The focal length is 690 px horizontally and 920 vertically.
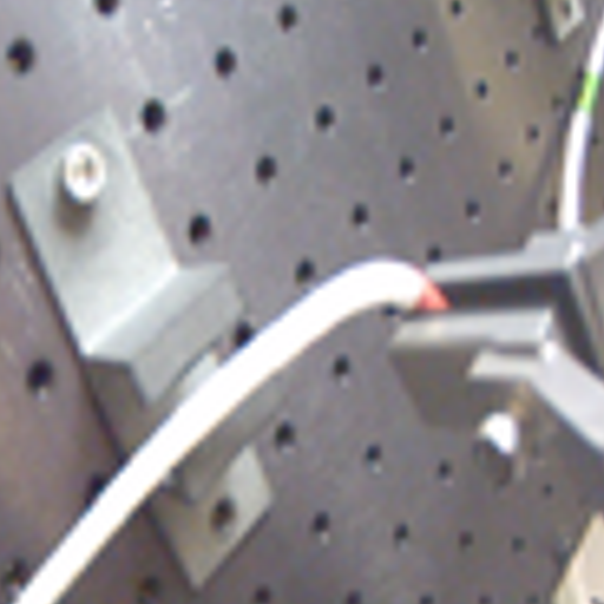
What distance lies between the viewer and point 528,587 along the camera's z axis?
0.876ft

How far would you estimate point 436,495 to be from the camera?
229 mm

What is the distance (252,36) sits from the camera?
184mm

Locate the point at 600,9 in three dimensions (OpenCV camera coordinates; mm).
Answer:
(151, -111, 315)

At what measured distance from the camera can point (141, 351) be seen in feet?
0.433

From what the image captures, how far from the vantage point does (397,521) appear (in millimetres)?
216

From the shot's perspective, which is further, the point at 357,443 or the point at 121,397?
the point at 357,443

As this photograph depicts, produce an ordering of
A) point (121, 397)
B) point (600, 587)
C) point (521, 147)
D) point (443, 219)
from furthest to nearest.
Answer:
point (600, 587)
point (521, 147)
point (443, 219)
point (121, 397)

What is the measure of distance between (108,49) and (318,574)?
124 mm

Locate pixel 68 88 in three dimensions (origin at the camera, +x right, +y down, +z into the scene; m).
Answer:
(-0.054, -0.038, 0.151)

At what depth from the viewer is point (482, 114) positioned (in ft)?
0.811

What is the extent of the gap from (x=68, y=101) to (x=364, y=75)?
0.095 meters

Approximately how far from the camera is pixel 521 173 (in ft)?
0.863

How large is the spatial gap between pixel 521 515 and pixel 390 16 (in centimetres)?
15.3

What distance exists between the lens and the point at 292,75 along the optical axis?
192 millimetres

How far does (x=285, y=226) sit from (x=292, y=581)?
2.95 inches

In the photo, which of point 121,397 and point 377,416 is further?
point 377,416

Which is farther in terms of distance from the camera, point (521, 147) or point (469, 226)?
point (521, 147)

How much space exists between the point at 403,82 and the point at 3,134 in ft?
0.424

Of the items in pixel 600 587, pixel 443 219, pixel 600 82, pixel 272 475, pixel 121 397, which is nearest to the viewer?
pixel 121 397

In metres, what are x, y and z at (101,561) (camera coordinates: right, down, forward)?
(-0.047, 0.046, 0.155)

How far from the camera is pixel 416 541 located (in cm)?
22.3
